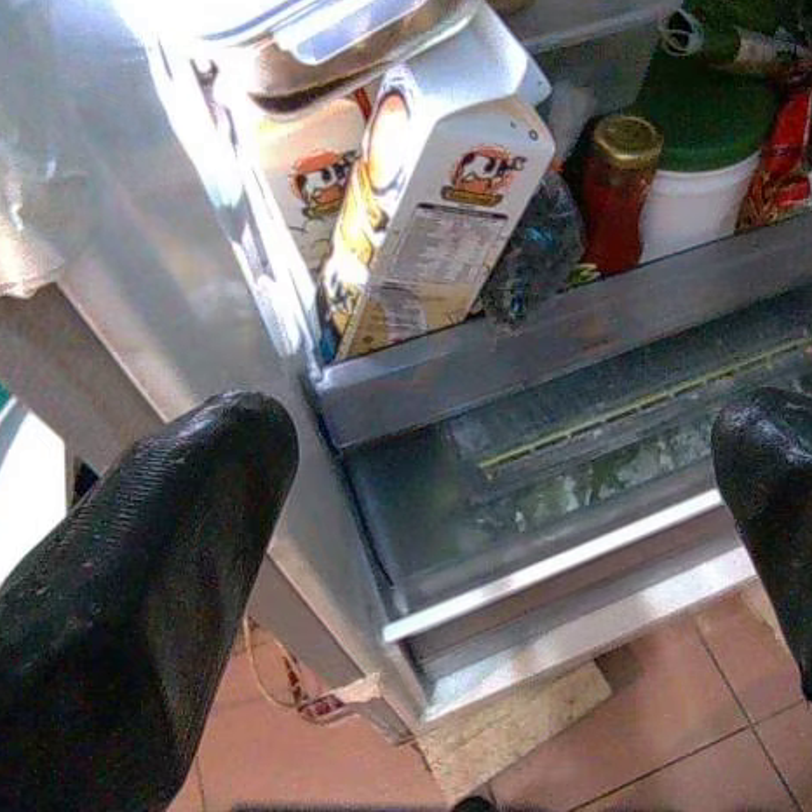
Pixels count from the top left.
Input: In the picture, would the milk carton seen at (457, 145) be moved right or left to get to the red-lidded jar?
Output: right
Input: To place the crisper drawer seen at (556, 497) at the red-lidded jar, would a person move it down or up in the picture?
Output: up
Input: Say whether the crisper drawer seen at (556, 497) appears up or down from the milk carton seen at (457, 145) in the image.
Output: down
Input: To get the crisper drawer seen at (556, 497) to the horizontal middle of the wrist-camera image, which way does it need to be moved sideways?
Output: left
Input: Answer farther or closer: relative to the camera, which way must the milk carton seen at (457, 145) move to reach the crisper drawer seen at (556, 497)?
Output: farther
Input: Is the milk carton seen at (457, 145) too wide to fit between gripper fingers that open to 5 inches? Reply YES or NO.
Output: NO
